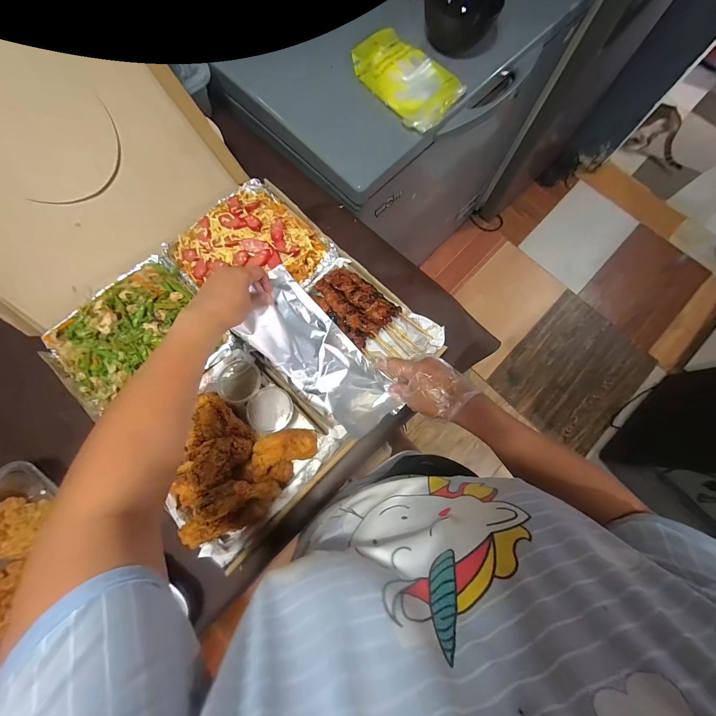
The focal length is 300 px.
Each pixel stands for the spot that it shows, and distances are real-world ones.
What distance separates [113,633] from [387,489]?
0.798 feet

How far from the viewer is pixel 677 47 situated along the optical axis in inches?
40.91

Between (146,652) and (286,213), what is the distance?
1.799 ft

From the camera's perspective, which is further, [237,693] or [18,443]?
[18,443]

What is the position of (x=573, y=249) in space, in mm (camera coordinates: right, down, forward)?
(1051, -531, 1482)

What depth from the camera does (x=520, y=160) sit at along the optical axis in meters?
1.153

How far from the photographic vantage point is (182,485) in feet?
1.422

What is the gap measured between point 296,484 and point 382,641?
285mm

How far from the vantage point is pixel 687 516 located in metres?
1.052

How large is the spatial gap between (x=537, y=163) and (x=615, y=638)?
1.997m

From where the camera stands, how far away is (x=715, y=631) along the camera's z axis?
0.158m

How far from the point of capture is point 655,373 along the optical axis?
1.269 metres

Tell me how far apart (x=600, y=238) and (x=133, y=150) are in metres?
1.782

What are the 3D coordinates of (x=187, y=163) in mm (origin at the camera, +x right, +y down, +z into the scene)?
(-315, -358, 559)

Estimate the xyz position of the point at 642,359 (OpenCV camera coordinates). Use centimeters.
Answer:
(117.6, 0.7, 125.2)

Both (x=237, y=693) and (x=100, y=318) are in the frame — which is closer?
(x=237, y=693)

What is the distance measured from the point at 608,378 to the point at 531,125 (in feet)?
3.335

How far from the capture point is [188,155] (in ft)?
1.818

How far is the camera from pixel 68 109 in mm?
462

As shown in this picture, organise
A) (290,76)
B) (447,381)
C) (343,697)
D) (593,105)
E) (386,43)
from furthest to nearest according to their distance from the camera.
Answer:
(593,105)
(290,76)
(386,43)
(447,381)
(343,697)

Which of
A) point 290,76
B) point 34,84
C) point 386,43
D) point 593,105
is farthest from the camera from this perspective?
point 593,105

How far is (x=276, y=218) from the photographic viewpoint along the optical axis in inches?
19.96
